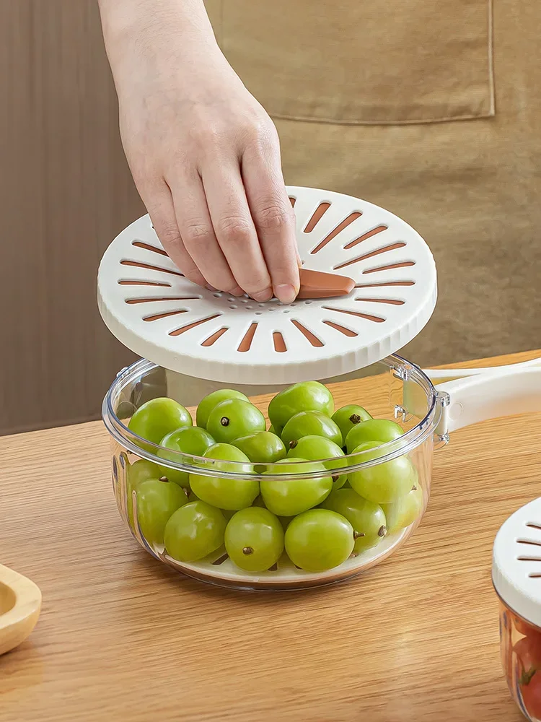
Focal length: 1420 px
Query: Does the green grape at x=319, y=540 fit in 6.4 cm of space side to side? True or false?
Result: true
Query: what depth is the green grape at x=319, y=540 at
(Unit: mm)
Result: 625 mm
